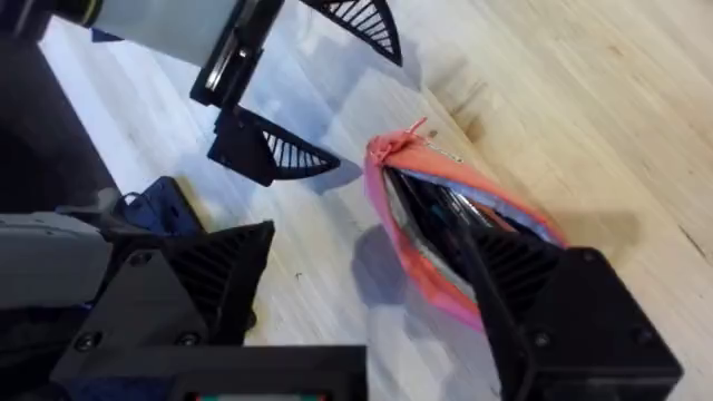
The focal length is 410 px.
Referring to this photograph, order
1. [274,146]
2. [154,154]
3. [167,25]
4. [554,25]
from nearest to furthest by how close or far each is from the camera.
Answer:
[167,25]
[274,146]
[554,25]
[154,154]

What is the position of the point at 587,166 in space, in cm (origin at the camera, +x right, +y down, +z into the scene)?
(20.2, -2.5, 36.4)

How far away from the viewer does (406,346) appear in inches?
15.71

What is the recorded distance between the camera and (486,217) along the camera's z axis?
1.143ft

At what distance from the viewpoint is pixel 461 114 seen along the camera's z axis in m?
0.396

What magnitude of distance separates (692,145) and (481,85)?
182 mm

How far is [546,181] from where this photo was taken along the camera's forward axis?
0.372 metres

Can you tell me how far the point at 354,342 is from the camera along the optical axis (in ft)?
1.352

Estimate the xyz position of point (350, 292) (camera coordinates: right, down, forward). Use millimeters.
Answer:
(-11, 100, 417)

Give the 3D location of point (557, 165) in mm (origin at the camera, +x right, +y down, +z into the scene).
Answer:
(178, -27, 371)

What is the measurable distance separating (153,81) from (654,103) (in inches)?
20.85

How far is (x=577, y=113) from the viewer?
0.368 m

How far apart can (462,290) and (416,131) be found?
0.163 m

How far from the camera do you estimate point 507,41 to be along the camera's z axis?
388 millimetres

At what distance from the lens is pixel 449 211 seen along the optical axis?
1.165 ft

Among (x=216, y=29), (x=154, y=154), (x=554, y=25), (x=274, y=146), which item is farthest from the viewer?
(x=154, y=154)

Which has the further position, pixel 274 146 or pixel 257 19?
pixel 274 146

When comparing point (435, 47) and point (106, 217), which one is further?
point (435, 47)

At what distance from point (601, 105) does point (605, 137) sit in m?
0.029

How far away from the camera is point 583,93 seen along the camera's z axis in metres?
0.368

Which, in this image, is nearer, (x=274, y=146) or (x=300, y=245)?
(x=274, y=146)

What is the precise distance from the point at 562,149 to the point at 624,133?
5.2 centimetres

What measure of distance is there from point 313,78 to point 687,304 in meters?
0.401
